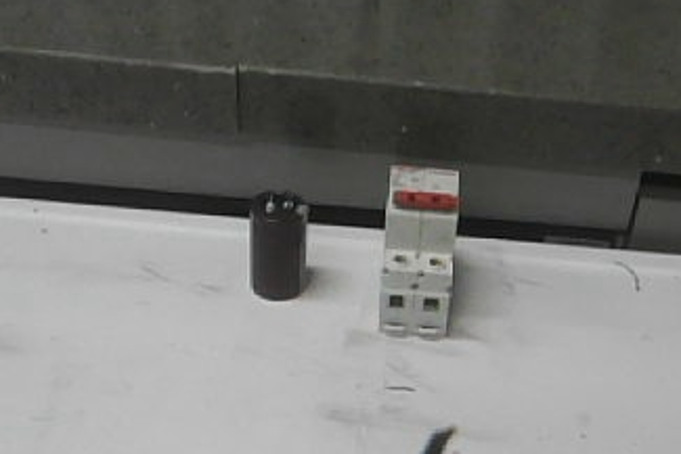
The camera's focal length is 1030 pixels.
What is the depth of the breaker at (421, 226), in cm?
52.1
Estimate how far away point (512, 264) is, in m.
0.586
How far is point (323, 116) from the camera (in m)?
0.560
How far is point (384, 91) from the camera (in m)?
0.549
